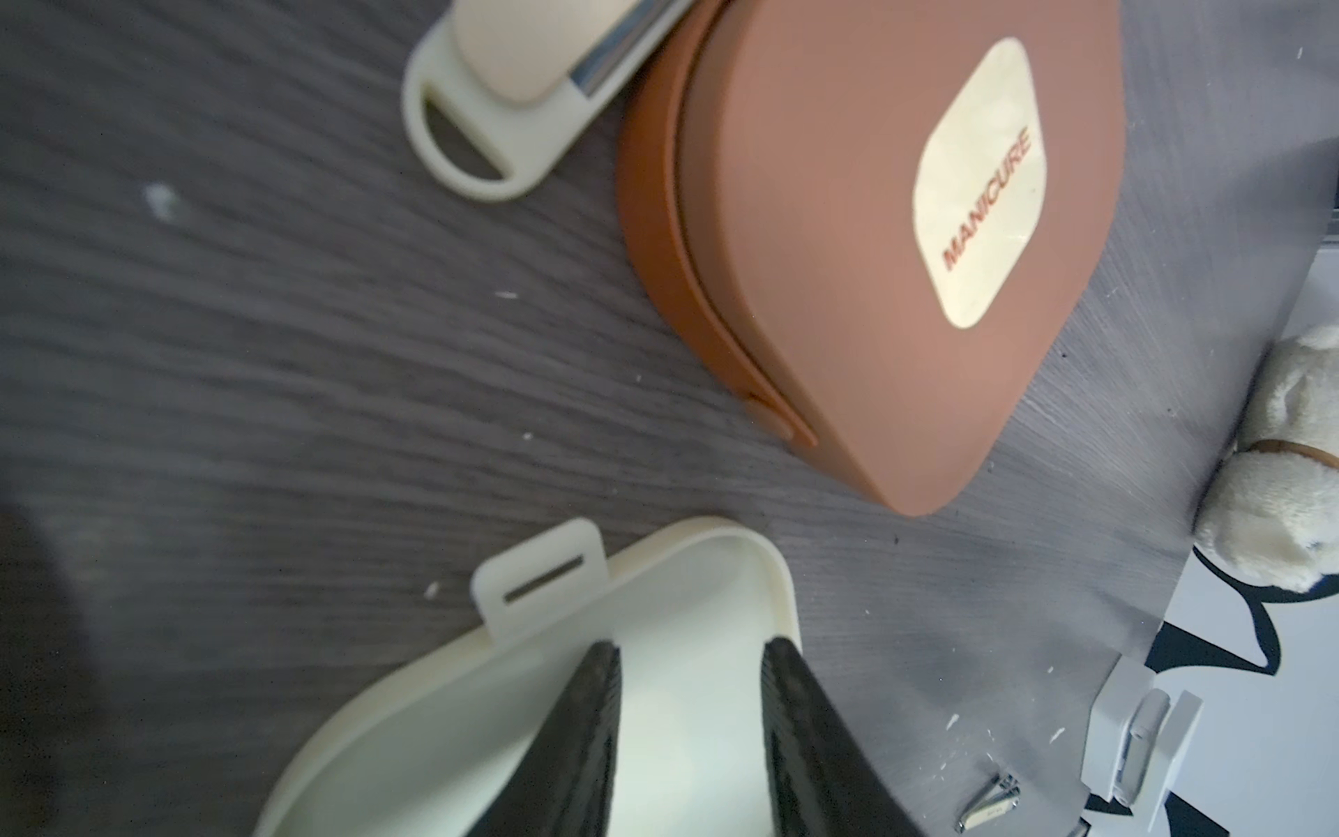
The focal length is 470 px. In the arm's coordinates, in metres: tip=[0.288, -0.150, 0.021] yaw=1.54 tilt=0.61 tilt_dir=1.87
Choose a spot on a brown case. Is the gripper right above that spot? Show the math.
Brown case: at (870, 238)
Spot straight below the gripper: (658, 642)
Gap right in the picture: about 0.023 m
Gap up in the picture: about 0.078 m
Picture right, in the arm's axes = (cos(yaw), sin(yaw)) = (cos(1.54), sin(1.54)) = (0.031, 1.000)
Picture up, in the arm's axes = (-sin(yaw), cos(yaw)) = (-1.000, 0.031)
Move = gap right * picture right + gap up * picture up = 0.023 * (0.031, 1.000) + 0.078 * (-1.000, 0.031) = (-0.077, 0.025) m
Goal = tip + move = (0.288, -0.150) + (-0.077, 0.025) = (0.211, -0.125) m
Distance to move = sqrt((-0.077)^2 + 0.025^2) = 0.081 m
Lined up (within 0.02 m)? 0.081 >= 0.02, so no
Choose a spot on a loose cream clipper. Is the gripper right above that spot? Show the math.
Loose cream clipper: at (522, 86)
Spot straight below the gripper: (658, 642)
Gap right in the picture: about -0.022 m
Gap up in the picture: about 0.094 m
Picture right, in the arm's axes = (cos(yaw), sin(yaw)) = (cos(1.54), sin(1.54)) = (0.031, 1.000)
Picture up, in the arm's axes = (-sin(yaw), cos(yaw)) = (-1.000, 0.031)
Move = gap right * picture right + gap up * picture up = -0.022 * (0.031, 1.000) + 0.094 * (-1.000, 0.031) = (-0.095, -0.019) m
Goal = tip + move = (0.288, -0.150) + (-0.095, -0.019) = (0.193, -0.169) m
Distance to move = sqrt((-0.095)^2 + (-0.019)^2) = 0.097 m
Lined up (within 0.02 m)? 0.097 >= 0.02, so no
